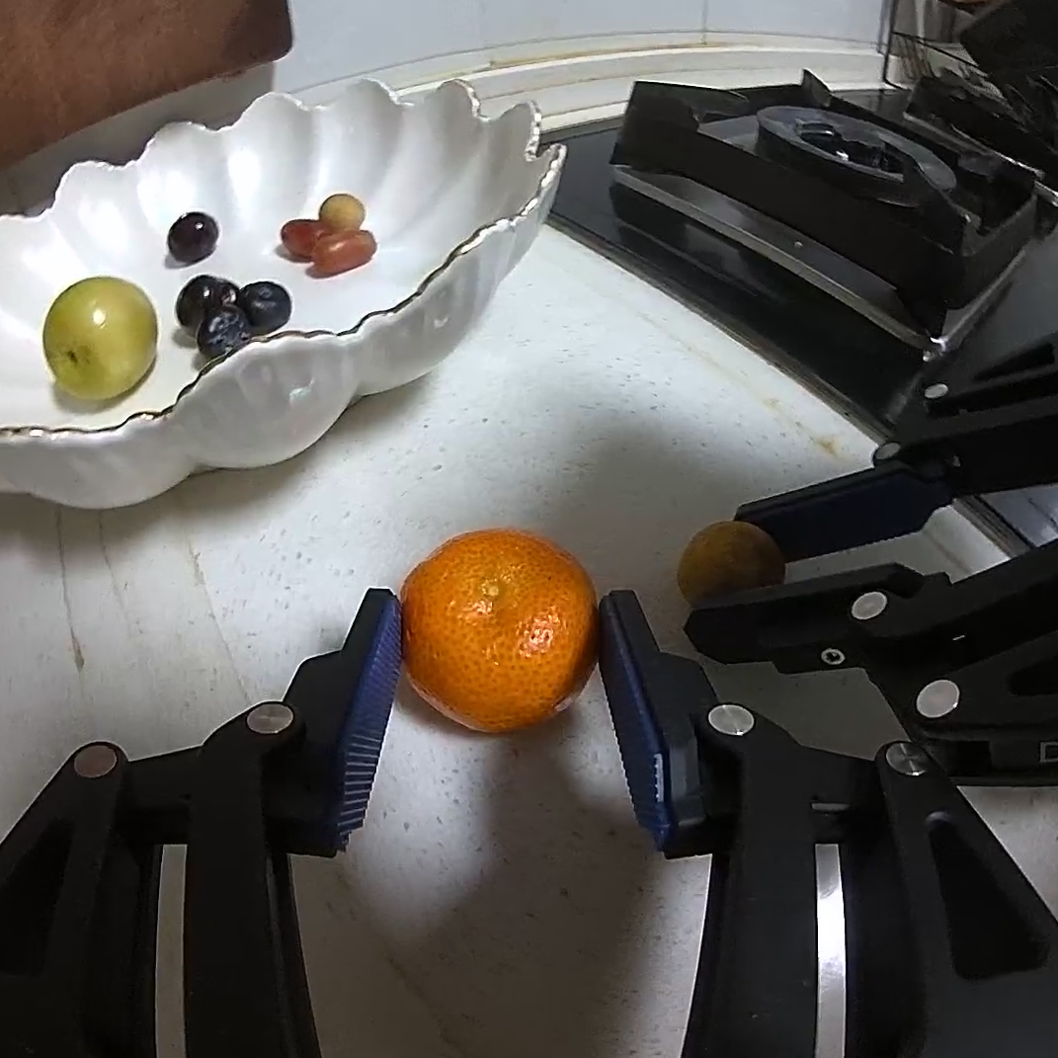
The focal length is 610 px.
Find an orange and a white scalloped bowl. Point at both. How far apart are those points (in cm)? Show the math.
Orange: at (497, 610), depth ≈ 11.4 cm
White scalloped bowl: at (453, 188), depth ≈ 26.4 cm
Difference in the image plane ≈ 15.4 cm
Depth difference = 26.4 - 11.4 = 15.0 cm
Total distance = √(difference in the image plane² + depth difference²) = √(15.4² + 15.0²) = 21.5 cm
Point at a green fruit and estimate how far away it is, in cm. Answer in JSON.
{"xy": [102, 325], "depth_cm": 18.3}
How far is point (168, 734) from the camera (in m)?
0.130
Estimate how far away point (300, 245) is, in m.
0.259
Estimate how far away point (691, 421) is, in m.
0.195
